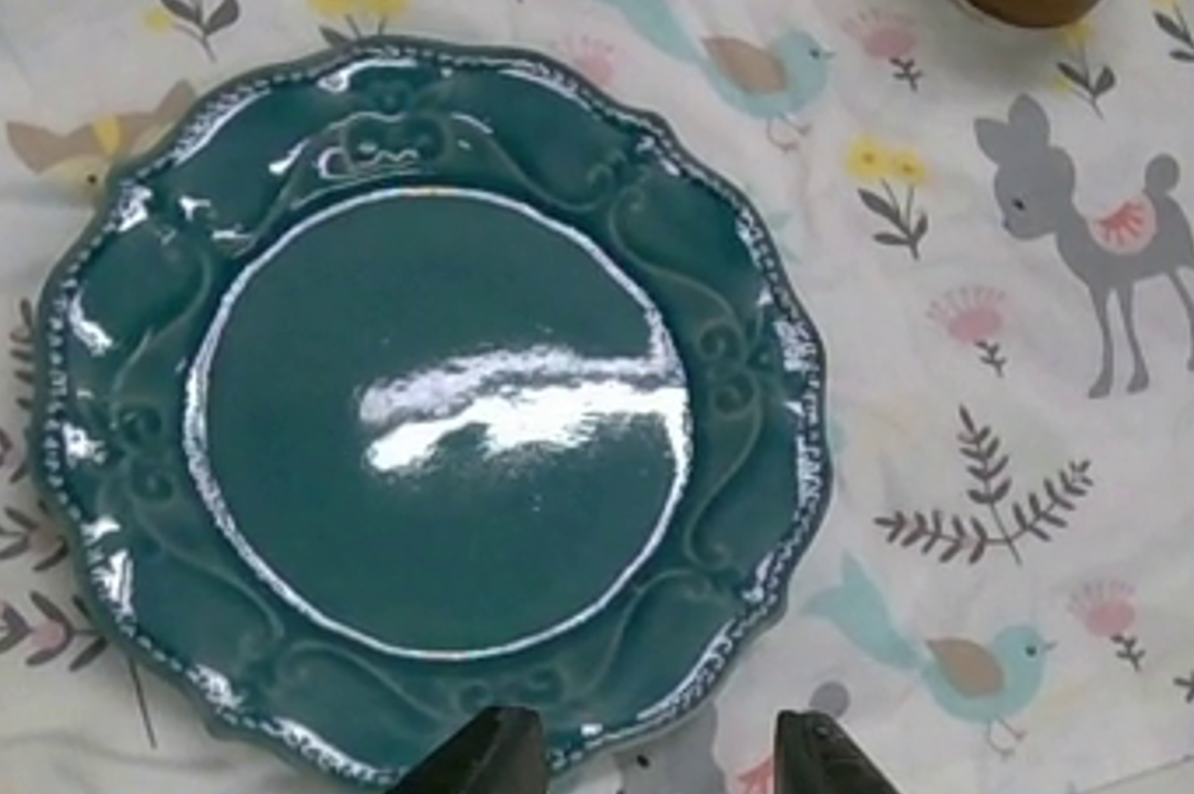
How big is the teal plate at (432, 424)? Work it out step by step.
Physical size ≈ 20.0 cm
Edge pixels: (152, 154), (715, 684)
Size in pixels = sqrt((715 - 152)^2 + (684 - 154)^2) = 773 px
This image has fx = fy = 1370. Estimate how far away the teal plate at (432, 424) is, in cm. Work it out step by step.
Depth = focal length * physical size / size in pixels = 1370 * 20.0 / 773 = 35.4 cm
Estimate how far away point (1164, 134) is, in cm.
45.7
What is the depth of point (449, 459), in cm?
37.0
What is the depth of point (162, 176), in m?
0.349
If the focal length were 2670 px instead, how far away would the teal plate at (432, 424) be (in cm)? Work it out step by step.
Depth = focal length * physical size / size in pixels = 2670 * 20.0 / 773 = 69.1 cm
